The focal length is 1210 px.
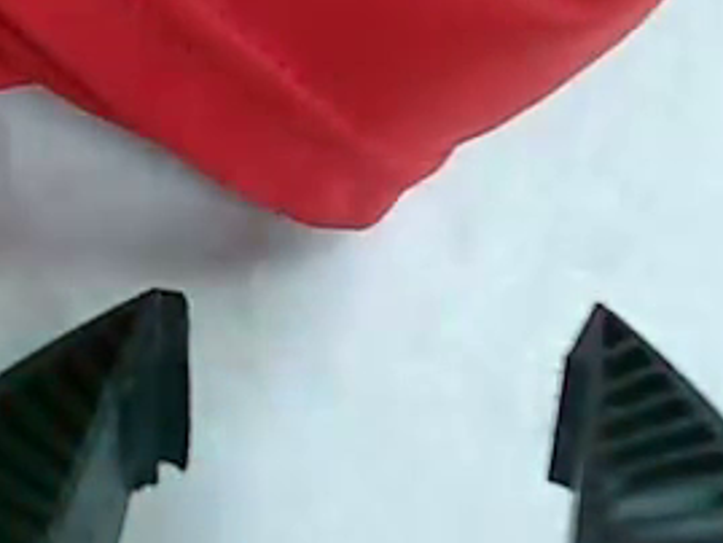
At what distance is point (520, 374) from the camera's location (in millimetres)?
173

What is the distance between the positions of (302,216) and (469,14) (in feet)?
0.10

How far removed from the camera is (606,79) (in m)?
0.19

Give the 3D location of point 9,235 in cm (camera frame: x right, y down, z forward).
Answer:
(-4.6, -0.5, 15.5)

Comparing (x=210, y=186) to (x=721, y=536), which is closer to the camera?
(x=721, y=536)

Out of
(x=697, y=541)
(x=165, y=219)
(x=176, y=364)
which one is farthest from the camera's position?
(x=165, y=219)

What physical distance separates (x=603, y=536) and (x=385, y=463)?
68 mm

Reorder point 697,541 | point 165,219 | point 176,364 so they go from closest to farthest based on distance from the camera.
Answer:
point 697,541 < point 176,364 < point 165,219

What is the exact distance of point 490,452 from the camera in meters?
0.17

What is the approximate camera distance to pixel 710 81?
7.71 inches

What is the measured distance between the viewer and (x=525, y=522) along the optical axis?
16.8cm

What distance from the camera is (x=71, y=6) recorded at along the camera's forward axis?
13.0cm

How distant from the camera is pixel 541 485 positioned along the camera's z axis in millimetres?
170

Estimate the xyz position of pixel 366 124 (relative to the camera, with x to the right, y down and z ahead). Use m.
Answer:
(0.001, -0.017, 0.143)

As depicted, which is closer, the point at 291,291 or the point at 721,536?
the point at 721,536

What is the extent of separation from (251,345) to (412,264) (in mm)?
26

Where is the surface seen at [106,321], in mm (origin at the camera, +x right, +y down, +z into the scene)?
(-26, 5, 124)

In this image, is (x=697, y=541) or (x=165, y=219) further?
(x=165, y=219)

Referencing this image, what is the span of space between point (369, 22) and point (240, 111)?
0.02 meters

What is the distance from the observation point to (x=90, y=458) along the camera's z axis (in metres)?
0.10

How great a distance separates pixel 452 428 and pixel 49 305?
5.7 centimetres

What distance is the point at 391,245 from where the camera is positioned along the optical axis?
0.17 metres
